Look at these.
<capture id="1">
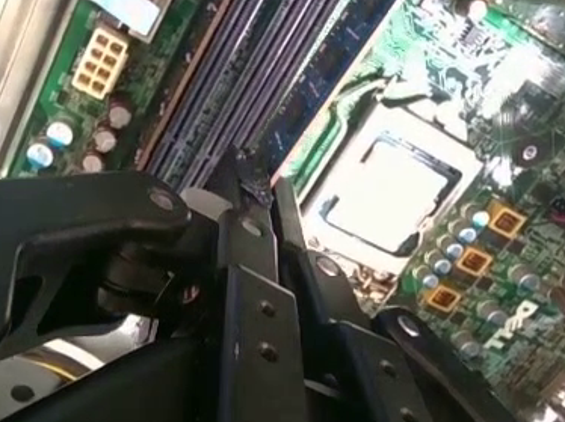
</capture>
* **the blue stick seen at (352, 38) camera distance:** 6.3 in
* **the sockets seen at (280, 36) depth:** 7.0 in
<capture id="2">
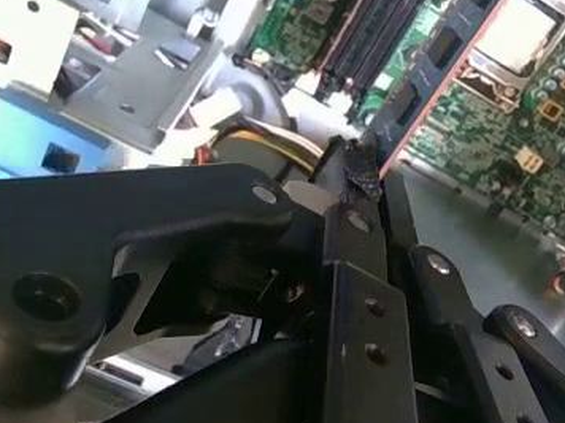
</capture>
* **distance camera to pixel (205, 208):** 4.0 in
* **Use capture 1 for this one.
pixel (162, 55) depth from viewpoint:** 7.0 in
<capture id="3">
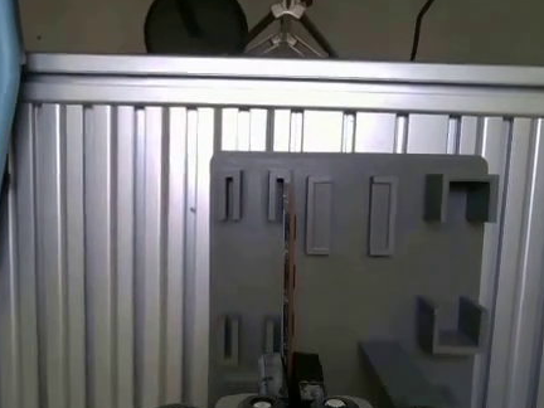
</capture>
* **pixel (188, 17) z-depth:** 39.9 in
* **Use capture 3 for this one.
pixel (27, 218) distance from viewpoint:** 14.9 in
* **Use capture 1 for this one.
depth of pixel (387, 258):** 8.7 in
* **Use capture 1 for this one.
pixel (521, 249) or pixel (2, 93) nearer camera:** Pixel (2, 93)
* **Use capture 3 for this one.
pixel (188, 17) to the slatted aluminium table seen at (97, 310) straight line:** 30.7 in
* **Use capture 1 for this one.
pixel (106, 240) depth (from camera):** 3.8 in
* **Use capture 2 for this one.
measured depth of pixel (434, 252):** 5.0 in
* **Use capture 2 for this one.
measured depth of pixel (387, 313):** 3.6 in
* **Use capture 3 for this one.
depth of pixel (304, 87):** 14.9 in
